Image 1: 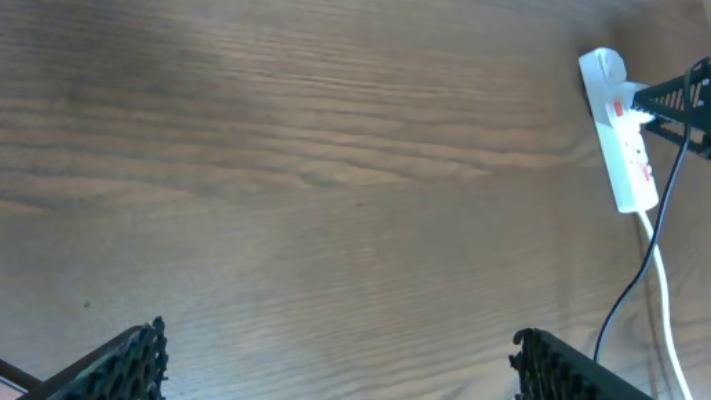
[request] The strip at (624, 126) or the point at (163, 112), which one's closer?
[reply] The point at (163, 112).
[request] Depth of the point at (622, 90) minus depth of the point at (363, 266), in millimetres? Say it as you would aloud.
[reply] One hundred sixty-three millimetres.
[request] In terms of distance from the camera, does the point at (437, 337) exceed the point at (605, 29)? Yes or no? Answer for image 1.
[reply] No.
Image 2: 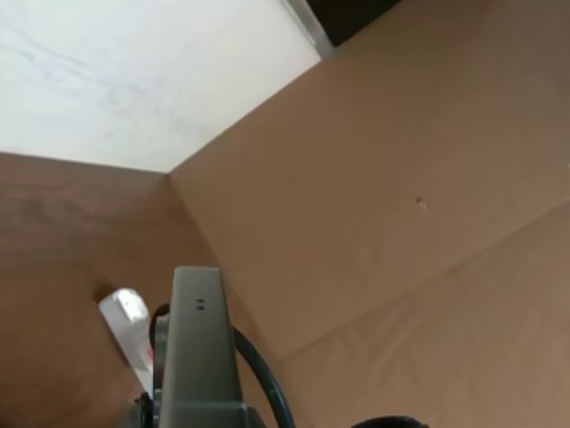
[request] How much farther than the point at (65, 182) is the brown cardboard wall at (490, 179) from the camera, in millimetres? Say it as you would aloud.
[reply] One hundred eighty-eight millimetres.
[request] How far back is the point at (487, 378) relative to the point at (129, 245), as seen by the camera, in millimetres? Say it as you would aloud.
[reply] One hundred twenty-nine millimetres.
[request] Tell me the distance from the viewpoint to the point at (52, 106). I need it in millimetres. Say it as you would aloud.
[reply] Six hundred thirty-five millimetres.
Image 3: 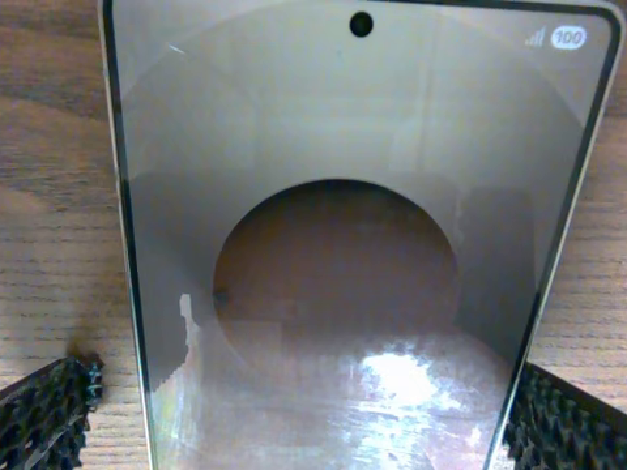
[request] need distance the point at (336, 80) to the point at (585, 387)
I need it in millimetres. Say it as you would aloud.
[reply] Ninety-three millimetres.
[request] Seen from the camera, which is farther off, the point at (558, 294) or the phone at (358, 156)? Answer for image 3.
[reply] The point at (558, 294).
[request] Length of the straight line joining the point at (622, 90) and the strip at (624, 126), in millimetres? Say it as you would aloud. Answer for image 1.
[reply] Forty-seven millimetres.
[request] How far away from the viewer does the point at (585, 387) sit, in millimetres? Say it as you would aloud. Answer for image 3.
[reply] One hundred one millimetres.
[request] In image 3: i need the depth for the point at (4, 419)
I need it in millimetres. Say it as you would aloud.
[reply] Seventy millimetres.
